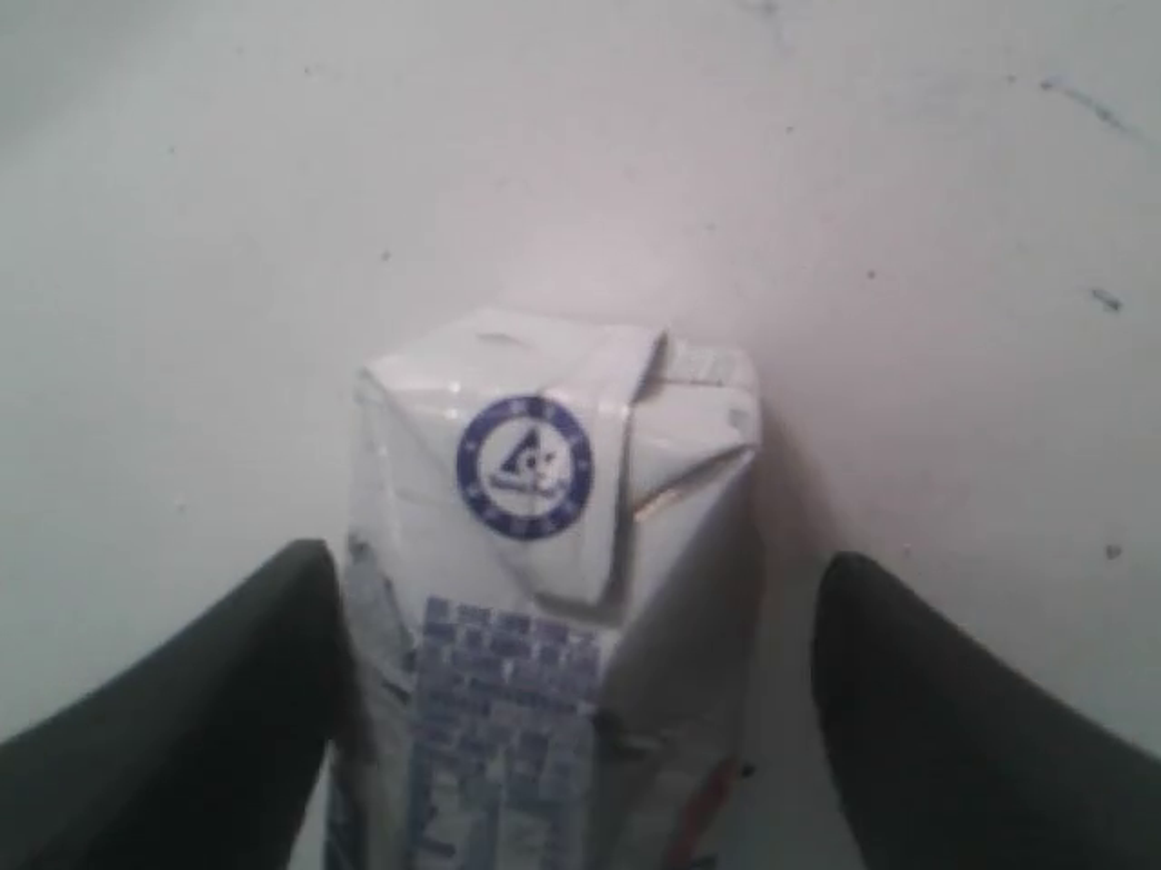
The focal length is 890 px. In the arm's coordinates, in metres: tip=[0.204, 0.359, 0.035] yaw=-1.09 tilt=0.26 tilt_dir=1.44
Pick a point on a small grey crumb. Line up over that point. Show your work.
Small grey crumb: pixel (1098, 294)
Spot straight below the gripper: (573, 635)
Gap right in the image ≈ 0.064 m
Gap up in the image ≈ 0.047 m
Image right, in the arm's axes = (cos(yaw), sin(yaw)) = (cos(-1.09), sin(-1.09)) = (0.462, -0.887)
Image up, in the arm's axes = (-sin(yaw), cos(yaw)) = (0.887, 0.462)
Move = gap right × image right + gap up × image up = 0.064 × (0.462, -0.887) + 0.047 × (0.887, 0.462) = (0.071, -0.035) m
New position = tip + move = (0.204, 0.359) + (0.071, -0.035) = (0.275, 0.324) m
Distance to move = √(0.071² + (-0.035)²) = 0.079 m
Lined up already (within 0.02 m)? 0.079 ≥ 0.02, so no
